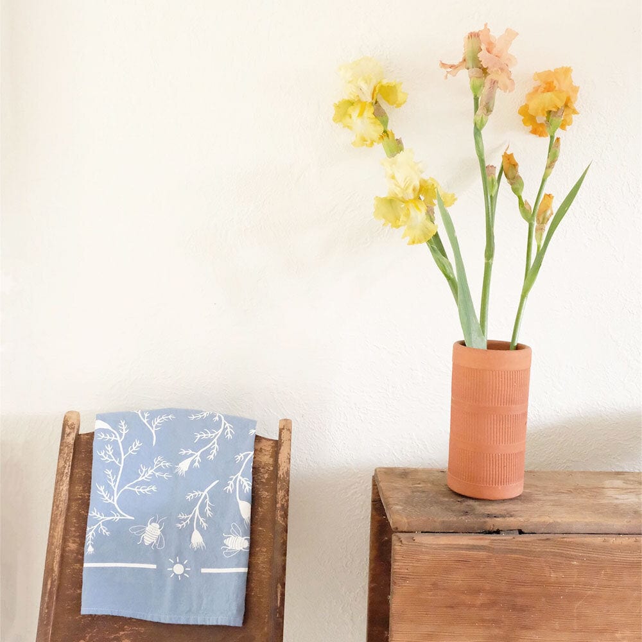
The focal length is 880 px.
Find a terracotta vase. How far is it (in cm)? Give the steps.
Pixel: (488, 420)
Opposite edges: (484, 499), (493, 341)
Size in pixels = √((493 - 484)² + (499 - 341)²) = 158 px
Actual size ≈ 25.0 cm
Distance from the camera = focal length × actual size / size in pixels = 880 × 25.0 / 158 = 139.2 cm
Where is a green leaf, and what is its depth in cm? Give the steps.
Pixel: (463, 286)
Opposite edges: (438, 190), (477, 347)
Size in pixels = √((477 - 438)² + (347 - 190)²) = 162 px
Actual size ≈ 25.6 cm
Distance from the camera = focal length × actual size / size in pixels = 880 × 25.6 / 162 = 139.1 cm
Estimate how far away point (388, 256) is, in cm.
157.7
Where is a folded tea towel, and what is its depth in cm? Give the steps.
Pixel: (169, 516)
Opposite edges: (161, 620), (176, 408)
Size in pixels = √((176 - 161)² + (620 - 408)²) = 213 px
Actual size ≈ 35.4 cm
Distance from the camera = focal length × actual size / size in pixels = 880 × 35.4 / 213 = 146.3 cm
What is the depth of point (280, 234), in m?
1.577
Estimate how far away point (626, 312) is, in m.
1.587
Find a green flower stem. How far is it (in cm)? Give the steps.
Pixel: (488, 227)
Opposite edges: (478, 98), (486, 335)
Size in pixels = √((486 - 478)² + (335 - 98)²) = 237 px
Actual size ≈ 38.2 cm
Distance from the camera = focal length × actual size / size in pixels = 880 × 38.2 / 237 = 141.8 cm
